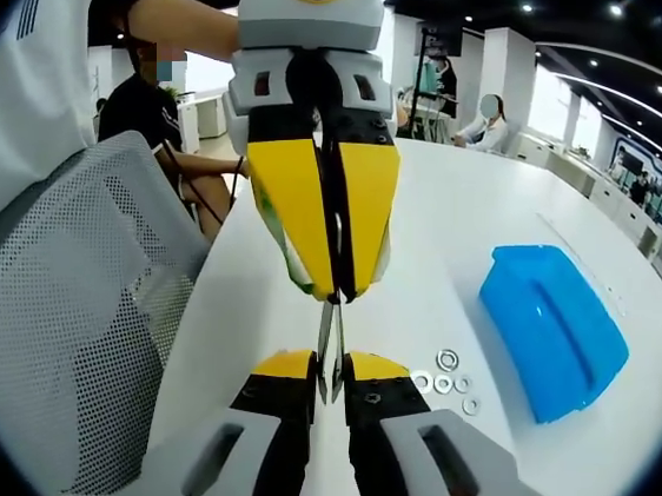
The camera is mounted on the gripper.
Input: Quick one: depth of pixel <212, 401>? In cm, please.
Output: 12.9
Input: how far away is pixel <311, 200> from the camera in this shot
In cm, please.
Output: 6.8
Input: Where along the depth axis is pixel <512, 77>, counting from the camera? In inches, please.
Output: 95.9
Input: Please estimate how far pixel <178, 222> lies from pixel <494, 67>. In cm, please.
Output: 472.1
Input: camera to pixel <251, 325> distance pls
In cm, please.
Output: 18.2
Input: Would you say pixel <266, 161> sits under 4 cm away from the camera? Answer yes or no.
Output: no
